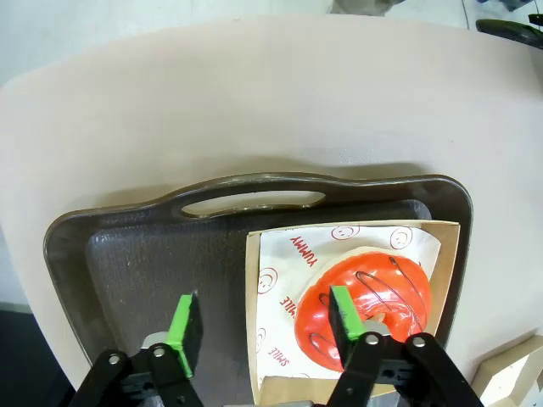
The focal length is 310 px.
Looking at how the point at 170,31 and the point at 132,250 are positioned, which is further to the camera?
the point at 132,250

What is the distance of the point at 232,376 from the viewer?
22.7 cm

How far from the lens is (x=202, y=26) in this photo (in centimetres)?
16.1

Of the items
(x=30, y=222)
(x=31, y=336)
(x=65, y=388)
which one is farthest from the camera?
(x=31, y=336)

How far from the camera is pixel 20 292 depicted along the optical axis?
1.083 meters

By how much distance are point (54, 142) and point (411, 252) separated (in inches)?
9.78

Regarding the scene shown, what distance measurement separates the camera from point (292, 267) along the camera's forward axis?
19.4 cm

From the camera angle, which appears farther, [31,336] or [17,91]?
[31,336]

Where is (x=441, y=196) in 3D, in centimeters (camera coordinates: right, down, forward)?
(11.3, -0.7, 18.1)

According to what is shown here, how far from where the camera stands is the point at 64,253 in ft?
0.566

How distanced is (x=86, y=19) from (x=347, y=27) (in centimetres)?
114.1

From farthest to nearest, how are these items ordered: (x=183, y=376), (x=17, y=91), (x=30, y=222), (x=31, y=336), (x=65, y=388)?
(x=31, y=336) > (x=65, y=388) > (x=30, y=222) > (x=17, y=91) > (x=183, y=376)

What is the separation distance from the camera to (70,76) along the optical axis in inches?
6.32

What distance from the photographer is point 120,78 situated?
0.165 m

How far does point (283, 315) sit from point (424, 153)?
149 mm

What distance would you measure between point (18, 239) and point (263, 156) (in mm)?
208

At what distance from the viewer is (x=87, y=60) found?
15.9 centimetres

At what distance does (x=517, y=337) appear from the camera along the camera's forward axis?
25.8 cm

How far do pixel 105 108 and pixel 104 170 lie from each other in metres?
0.040

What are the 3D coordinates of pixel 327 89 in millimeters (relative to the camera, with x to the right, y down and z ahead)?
(35, -72, 176)

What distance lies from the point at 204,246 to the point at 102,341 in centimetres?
12.1

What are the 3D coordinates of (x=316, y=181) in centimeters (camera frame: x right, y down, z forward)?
(2.3, -1.3, 15.5)

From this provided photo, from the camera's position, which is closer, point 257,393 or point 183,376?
point 183,376
